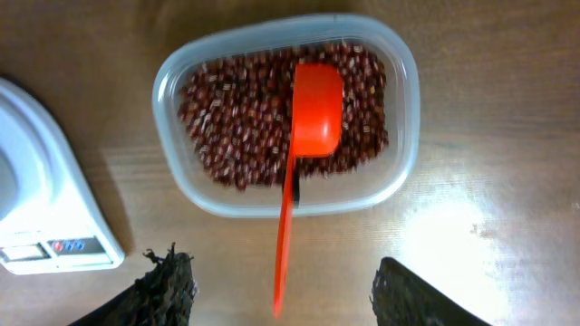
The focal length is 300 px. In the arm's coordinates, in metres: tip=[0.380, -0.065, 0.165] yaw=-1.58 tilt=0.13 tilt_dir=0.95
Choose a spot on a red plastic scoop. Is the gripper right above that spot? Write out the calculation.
Red plastic scoop: at (317, 102)
Spot straight below the gripper: (310, 134)
Offset right in the picture: about 0.007 m
Offset up in the picture: about 0.039 m
Picture right, in the arm's axes = (cos(yaw), sin(yaw)) = (cos(-1.58), sin(-1.58)) = (-0.009, -1.000)
Picture up, in the arm's axes = (-sin(yaw), cos(yaw)) = (1.000, -0.009)
Move = offset right * picture right + offset up * picture up = 0.007 * (-0.009, -1.000) + 0.039 * (1.000, -0.009) = (0.039, -0.007) m
Goal = tip + move = (0.380, -0.065) + (0.039, -0.007) = (0.419, -0.072) m
Distance to move = sqrt(0.039^2 + (-0.007)^2) = 0.040 m
Lined up (within 0.02 m)? 0.040 >= 0.02, so no
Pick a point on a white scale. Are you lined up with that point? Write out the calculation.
White scale: at (57, 239)
Spot straight below the gripper: (310, 134)
Offset right in the picture: about -0.269 m
Offset up in the picture: about -0.122 m
Picture right, in the arm's axes = (cos(yaw), sin(yaw)) = (cos(-1.58), sin(-1.58)) = (-0.009, -1.000)
Picture up, in the arm's axes = (-sin(yaw), cos(yaw)) = (1.000, -0.009)
Move = offset right * picture right + offset up * picture up = -0.269 * (-0.009, -1.000) + (-0.122) * (1.000, -0.009) = (-0.120, 0.270) m
Goal = tip + move = (0.380, -0.065) + (-0.120, 0.270) = (0.260, 0.205) m
Distance to move = sqrt((-0.120)^2 + 0.270^2) = 0.295 m
Lined up (within 0.02 m)? 0.295 >= 0.02, so no
